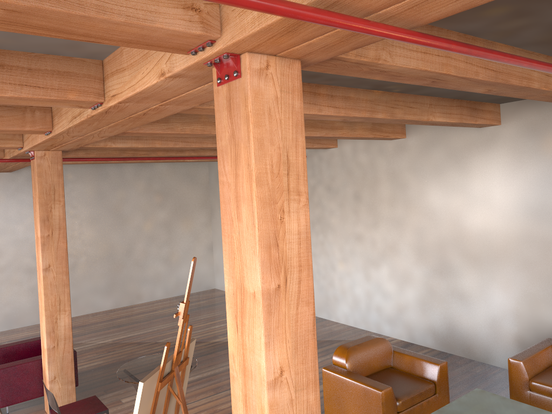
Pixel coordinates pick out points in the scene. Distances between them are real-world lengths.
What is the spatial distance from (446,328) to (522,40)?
15.7ft

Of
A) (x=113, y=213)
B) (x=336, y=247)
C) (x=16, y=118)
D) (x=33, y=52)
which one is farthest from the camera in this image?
(x=113, y=213)

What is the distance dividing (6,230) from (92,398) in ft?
20.9

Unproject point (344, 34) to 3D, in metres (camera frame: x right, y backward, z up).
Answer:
(0.26, -1.81, 0.57)

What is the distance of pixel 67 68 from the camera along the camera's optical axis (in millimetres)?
2930

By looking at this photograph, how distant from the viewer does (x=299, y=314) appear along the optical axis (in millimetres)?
2075

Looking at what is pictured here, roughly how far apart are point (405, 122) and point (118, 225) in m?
7.58

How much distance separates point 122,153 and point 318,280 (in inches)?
165

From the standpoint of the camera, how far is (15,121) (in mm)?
4056

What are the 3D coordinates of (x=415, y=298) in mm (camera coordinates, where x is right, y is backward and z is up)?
(2111, -7206, -1720)

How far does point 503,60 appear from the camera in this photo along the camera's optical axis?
2.10 metres

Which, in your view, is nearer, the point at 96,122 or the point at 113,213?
the point at 96,122

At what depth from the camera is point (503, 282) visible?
241 inches

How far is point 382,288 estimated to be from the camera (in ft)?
25.3

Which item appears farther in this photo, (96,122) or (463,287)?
(463,287)

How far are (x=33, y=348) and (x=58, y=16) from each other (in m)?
6.21

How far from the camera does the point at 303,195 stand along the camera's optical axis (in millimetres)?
2113

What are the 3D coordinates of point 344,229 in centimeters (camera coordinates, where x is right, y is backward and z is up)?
(119, -836, -79)

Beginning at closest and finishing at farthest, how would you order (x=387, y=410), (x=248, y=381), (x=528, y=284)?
1. (x=248, y=381)
2. (x=387, y=410)
3. (x=528, y=284)

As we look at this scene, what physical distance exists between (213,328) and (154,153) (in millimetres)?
3319

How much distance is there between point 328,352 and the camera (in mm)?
7085

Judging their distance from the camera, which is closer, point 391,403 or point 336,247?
point 391,403

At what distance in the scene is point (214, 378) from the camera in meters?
6.38
